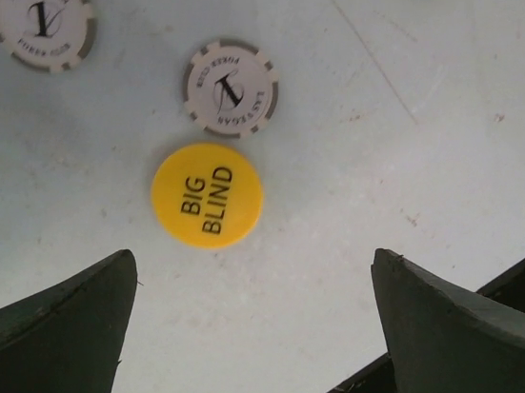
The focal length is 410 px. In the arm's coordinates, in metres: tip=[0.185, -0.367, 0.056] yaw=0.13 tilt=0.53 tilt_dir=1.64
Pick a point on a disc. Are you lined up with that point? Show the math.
Disc: at (207, 195)
Spot straight below the gripper: (250, 218)
Offset right in the image ≈ -0.020 m
Offset up in the image ≈ 0.012 m
Image right, in the arm's axes = (cos(yaw), sin(yaw)) = (cos(0.13), sin(0.13)) = (0.992, 0.130)
Image up, in the arm's axes = (-sin(yaw), cos(yaw)) = (-0.130, 0.992)
Move = offset right * image right + offset up * image up = -0.020 * (0.992, 0.130) + 0.012 * (-0.130, 0.992) = (-0.021, 0.009) m
Target = tip + move = (0.185, -0.367) + (-0.021, 0.009) = (0.164, -0.358) m
Distance to move = sqrt((-0.021)^2 + 0.009^2) = 0.023 m
Lined up (within 0.02 m)? 0.023 >= 0.02, so no
